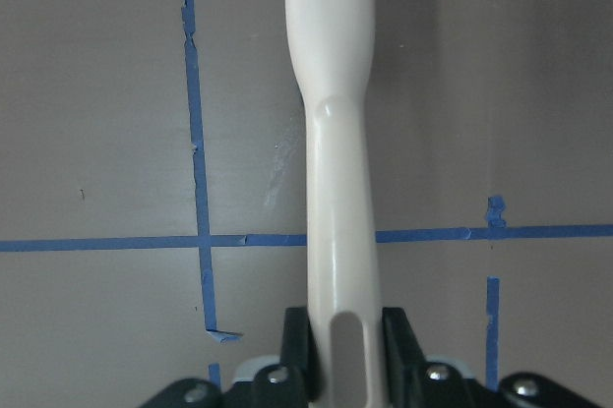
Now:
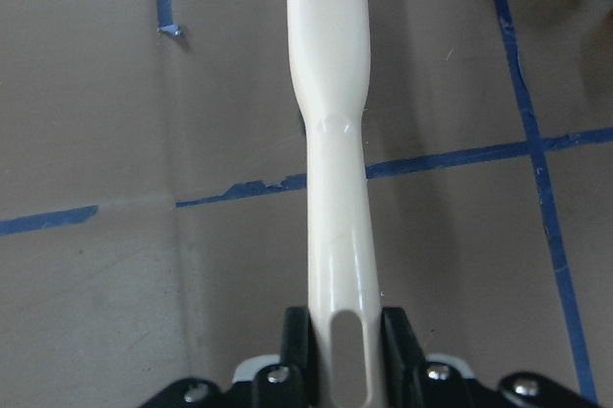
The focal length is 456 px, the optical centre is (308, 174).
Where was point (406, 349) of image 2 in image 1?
on the gripper
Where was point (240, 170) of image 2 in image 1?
out of view
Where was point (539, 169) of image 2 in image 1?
out of view
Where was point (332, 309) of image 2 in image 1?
moved
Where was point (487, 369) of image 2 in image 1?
out of view
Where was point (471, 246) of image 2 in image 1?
out of view
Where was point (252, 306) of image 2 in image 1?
[548, 26]
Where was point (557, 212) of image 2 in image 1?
out of view
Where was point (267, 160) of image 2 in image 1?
out of view
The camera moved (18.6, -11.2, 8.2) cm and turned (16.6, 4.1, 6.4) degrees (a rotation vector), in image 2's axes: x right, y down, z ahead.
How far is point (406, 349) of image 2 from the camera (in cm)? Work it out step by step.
Same point in image 1: it moves with the camera, so can't triangulate
Depth by eye ≈ 12.8 cm
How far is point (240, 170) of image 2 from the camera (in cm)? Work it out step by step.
Same point in image 1: out of view, so can't triangulate
Depth by eye ≈ 31.2 cm
